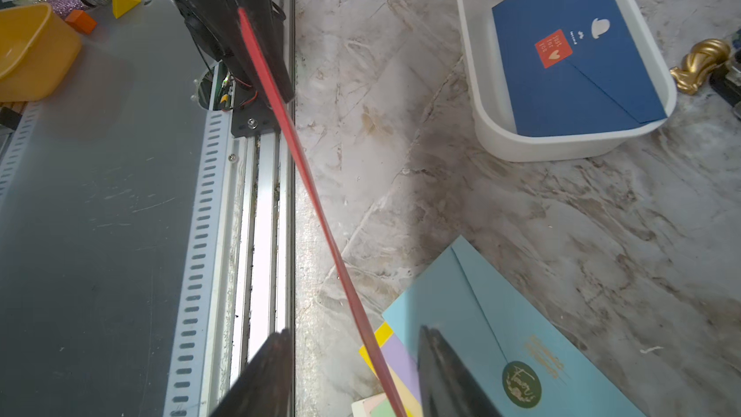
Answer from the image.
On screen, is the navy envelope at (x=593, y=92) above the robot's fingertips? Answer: yes
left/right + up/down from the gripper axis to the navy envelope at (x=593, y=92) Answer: right 225 millimetres / up 26 millimetres
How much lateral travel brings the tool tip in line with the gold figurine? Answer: right 352 millimetres
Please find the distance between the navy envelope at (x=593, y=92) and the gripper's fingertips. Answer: roughly 319 millimetres
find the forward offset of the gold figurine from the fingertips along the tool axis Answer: roughly 264 millimetres
